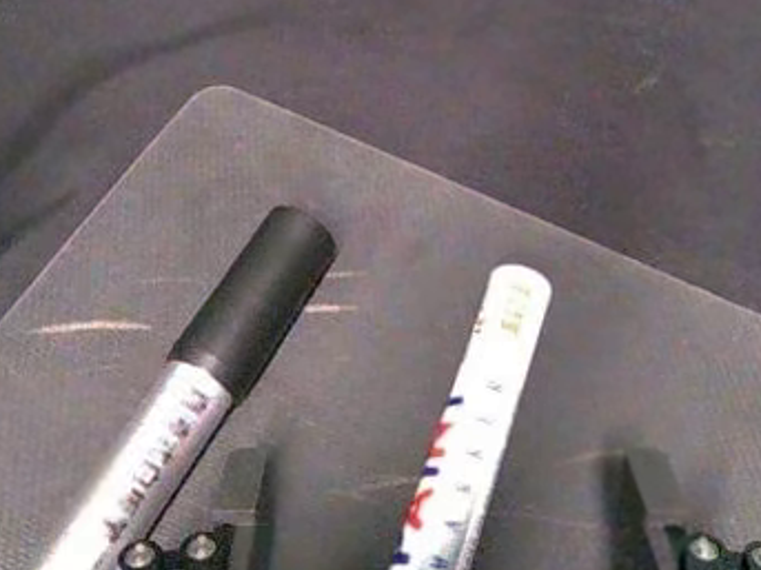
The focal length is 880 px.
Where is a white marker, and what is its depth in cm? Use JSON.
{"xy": [467, 411], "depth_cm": 18.9}
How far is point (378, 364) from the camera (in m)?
0.21
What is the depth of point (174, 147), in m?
0.24
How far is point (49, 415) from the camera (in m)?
0.20
